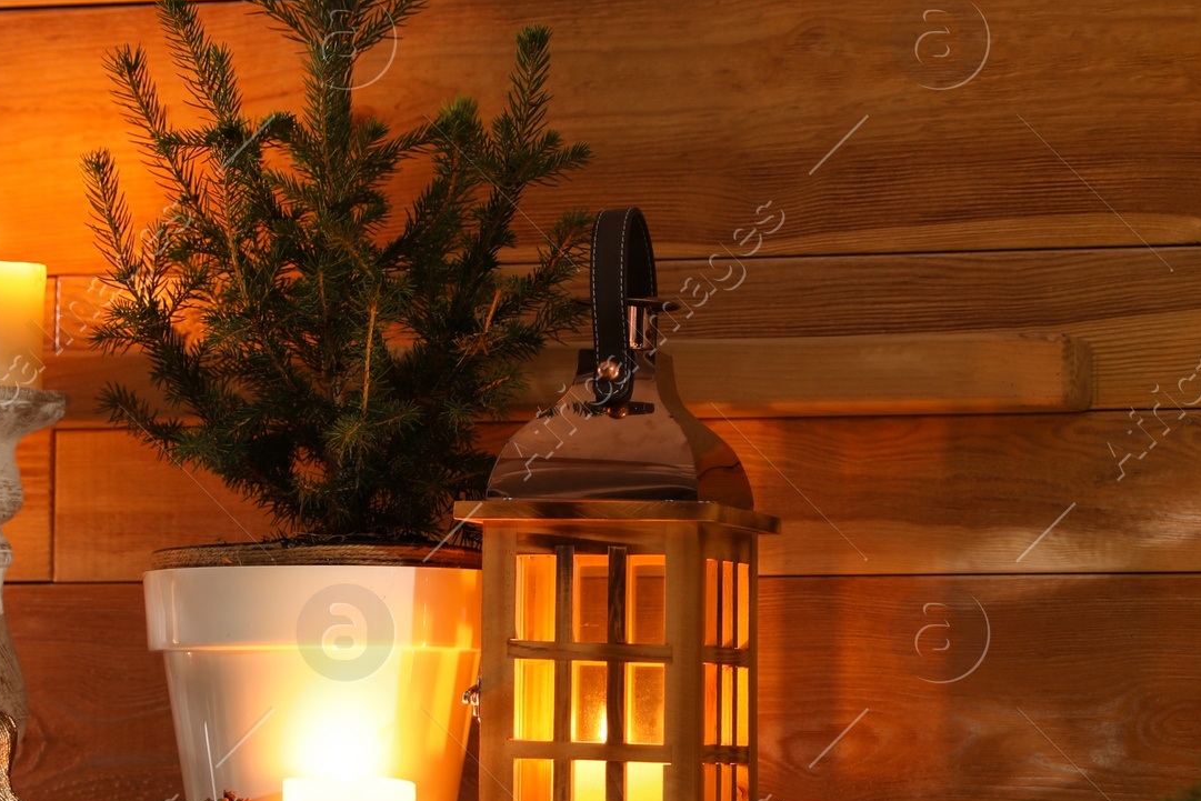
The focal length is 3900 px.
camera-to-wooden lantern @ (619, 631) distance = 1.94 m
